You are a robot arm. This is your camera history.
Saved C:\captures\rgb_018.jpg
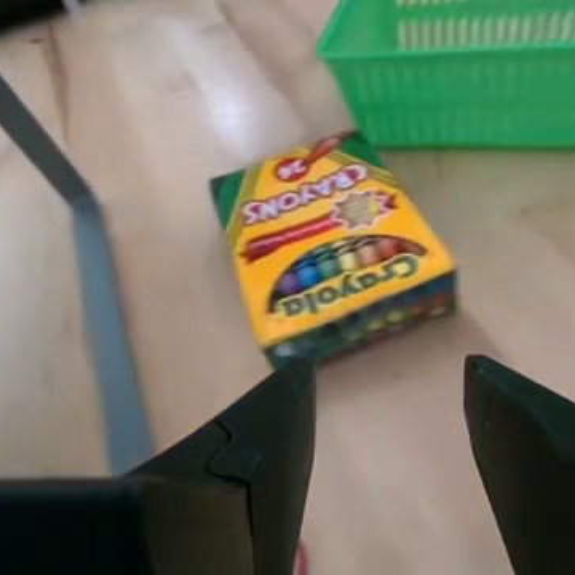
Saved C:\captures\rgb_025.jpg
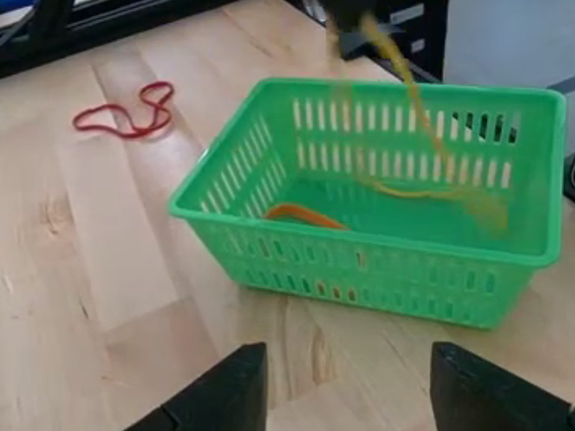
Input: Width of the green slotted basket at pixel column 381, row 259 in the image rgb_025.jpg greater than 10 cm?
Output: yes
